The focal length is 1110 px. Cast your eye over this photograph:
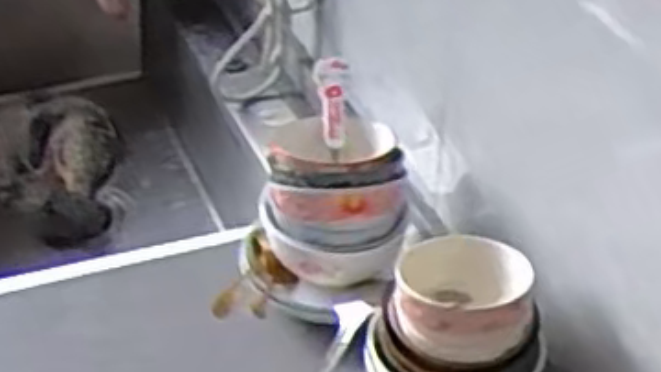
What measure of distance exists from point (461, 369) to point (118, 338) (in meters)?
0.353

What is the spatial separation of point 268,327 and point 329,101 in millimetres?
229

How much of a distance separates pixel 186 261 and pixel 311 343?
184 mm

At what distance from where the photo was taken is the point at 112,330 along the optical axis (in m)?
1.042

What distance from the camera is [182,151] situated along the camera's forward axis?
5.127ft

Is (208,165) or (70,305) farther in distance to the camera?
(208,165)

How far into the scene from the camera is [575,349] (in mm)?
872

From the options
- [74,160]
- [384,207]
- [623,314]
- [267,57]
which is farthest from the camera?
[74,160]

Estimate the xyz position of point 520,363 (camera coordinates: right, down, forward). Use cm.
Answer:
(14.7, 13.7, 85.6)

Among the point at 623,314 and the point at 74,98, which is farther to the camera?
the point at 74,98

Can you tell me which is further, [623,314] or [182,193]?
[182,193]

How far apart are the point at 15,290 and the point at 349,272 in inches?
13.24

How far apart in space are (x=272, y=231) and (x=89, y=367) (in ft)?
0.673

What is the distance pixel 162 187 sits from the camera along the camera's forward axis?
1.546m

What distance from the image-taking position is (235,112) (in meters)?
1.397

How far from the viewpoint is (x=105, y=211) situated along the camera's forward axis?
59.51 inches

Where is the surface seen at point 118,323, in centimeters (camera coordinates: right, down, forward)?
(-19.9, 12.9, 104.9)

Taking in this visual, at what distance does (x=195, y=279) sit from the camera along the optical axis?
1102 mm

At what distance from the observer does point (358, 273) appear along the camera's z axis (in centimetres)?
102.8

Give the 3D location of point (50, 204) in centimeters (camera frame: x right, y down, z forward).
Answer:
(-38.2, 2.5, 152.7)

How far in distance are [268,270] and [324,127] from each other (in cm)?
15.2

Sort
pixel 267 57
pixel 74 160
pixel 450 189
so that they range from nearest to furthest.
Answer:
pixel 450 189 → pixel 267 57 → pixel 74 160

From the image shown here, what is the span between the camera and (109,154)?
164.1 centimetres
